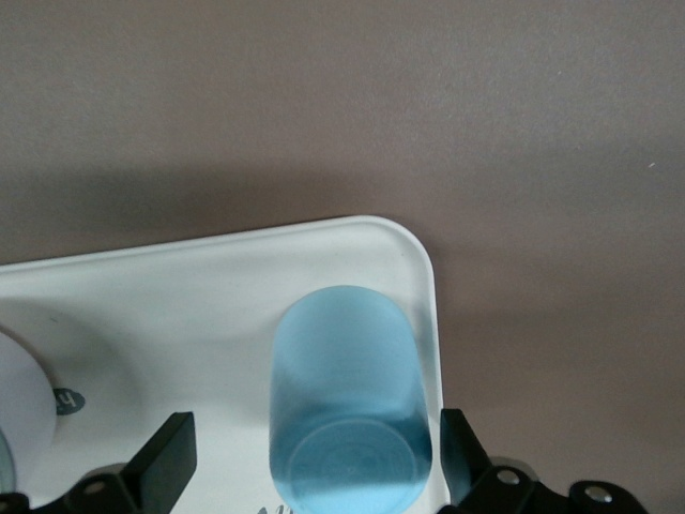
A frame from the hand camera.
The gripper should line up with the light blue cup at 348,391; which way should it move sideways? Right
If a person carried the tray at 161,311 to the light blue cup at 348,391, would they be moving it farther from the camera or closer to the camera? Closer
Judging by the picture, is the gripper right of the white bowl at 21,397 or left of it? Right
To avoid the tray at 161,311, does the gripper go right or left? Right
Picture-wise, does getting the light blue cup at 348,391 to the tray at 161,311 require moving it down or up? Up
